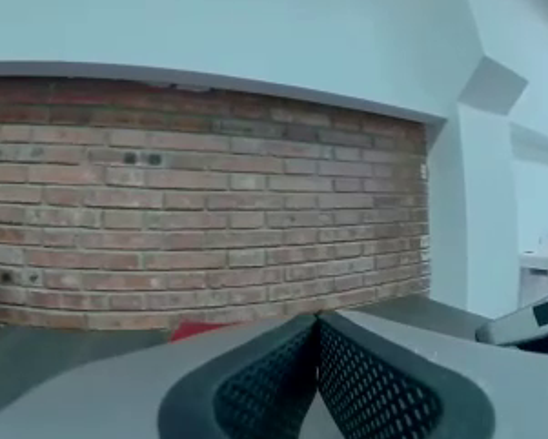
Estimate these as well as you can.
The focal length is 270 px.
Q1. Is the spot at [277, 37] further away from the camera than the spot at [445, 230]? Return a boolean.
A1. False

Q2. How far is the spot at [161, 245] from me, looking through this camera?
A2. 83 cm

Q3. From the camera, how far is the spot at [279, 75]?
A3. 76 cm

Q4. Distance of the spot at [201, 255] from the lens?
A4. 87 cm

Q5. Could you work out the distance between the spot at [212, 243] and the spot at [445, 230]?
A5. 93 cm

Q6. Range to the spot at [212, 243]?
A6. 87 cm

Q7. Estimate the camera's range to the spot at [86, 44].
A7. 62 cm

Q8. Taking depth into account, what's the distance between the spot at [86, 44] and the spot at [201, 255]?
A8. 70 cm

